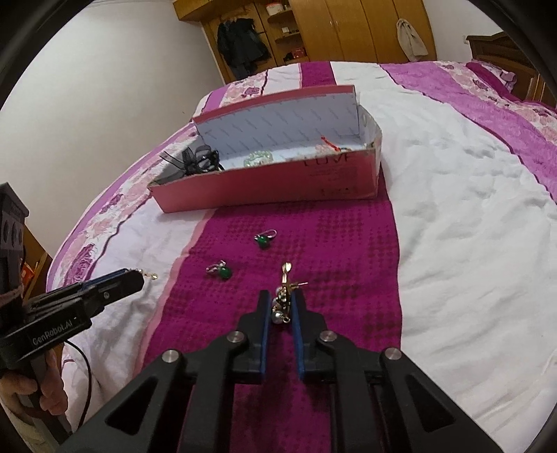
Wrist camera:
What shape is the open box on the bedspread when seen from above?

Rectangular

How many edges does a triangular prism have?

Nine edges

Which one is less deep in the scene, the point at (272, 204) or the point at (376, 255)?

The point at (376, 255) is closer to the camera.

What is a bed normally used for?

It is used for sleeping or resting on.

How far into the scene is the point at (122, 155), counting from the camera?

About 1327 mm.

Out of the point at (401, 179) and the spot at (283, 296), which one is the farther away?

It would be the point at (401, 179).

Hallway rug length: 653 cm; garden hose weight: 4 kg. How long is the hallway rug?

653 cm

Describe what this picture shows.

A black gripper reaches over a purple and white bedspread where small jewelry-like pieces lie in front of an open box, while a hand at the left holds another black device.

From this vantage point, how far off is the point at (281, 204)?

The camera is 200 mm from the point at (281, 204).

